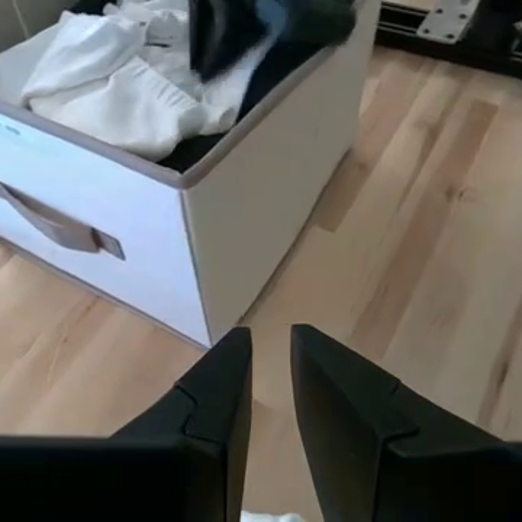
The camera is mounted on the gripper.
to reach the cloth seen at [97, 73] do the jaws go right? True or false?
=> False
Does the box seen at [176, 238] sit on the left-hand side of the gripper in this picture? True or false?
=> True
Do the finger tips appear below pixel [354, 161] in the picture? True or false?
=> True
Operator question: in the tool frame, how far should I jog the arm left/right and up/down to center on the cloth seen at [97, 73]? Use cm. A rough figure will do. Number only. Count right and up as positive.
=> [-10, 7]
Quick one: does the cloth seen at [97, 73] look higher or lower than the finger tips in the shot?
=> Higher
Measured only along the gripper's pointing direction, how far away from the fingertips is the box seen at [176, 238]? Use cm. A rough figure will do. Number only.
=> 16
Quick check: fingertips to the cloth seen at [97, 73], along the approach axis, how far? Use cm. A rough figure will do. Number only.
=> 28
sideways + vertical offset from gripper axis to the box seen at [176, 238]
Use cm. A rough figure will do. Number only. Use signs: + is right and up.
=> [-4, -2]
